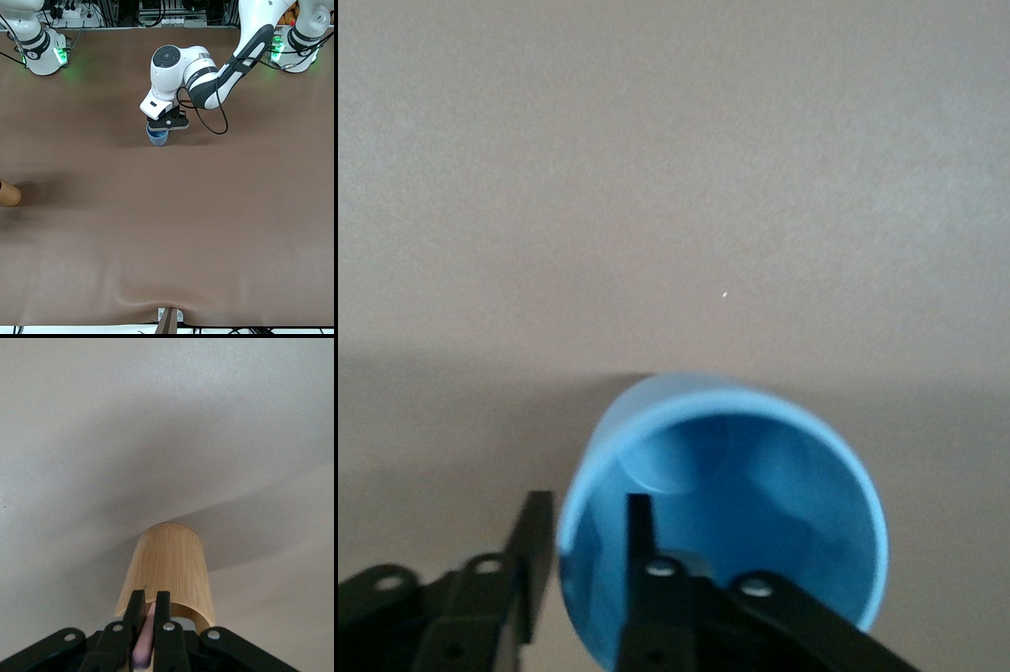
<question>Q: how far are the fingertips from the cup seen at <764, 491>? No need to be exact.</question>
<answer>7cm</answer>
